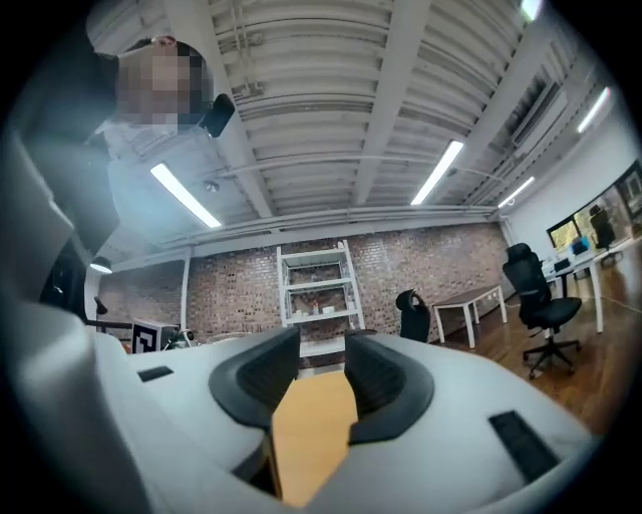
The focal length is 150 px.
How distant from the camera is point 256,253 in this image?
2.843 metres

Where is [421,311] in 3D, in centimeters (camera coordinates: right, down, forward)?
(66.9, 38.2, 85.4)

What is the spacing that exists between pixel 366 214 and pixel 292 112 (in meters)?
1.932

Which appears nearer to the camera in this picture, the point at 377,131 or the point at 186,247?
the point at 377,131

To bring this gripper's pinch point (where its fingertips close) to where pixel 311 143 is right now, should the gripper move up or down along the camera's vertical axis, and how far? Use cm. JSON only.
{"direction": "up", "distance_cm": 141.7}

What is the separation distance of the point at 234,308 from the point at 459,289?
449.0 cm

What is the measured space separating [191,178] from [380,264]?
11.246 feet

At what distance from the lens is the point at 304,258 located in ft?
7.084

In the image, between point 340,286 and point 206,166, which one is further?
point 340,286

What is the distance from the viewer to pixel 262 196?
1996 millimetres

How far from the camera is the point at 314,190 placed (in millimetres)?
2466

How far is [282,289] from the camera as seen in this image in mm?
1832

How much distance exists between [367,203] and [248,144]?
237.4 cm

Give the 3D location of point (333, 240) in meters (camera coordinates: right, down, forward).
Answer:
(0.264, -0.249, 2.894)

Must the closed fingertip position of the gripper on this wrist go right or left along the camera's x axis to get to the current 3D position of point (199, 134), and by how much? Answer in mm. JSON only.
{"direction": "left", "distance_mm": 1376}

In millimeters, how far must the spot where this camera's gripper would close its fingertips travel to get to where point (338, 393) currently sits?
666

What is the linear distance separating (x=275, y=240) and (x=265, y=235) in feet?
0.821

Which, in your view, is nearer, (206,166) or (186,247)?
(206,166)

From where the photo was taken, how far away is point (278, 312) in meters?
2.444

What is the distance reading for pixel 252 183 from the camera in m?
1.734

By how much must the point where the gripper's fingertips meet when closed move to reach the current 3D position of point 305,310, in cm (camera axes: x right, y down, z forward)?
(-22.6, 88.4, 228.9)

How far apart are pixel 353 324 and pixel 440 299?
1.822 m

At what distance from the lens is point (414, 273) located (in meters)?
2.610

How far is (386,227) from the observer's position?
9.643ft

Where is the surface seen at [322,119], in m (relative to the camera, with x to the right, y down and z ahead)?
(0.031, -1.481, 1.372)
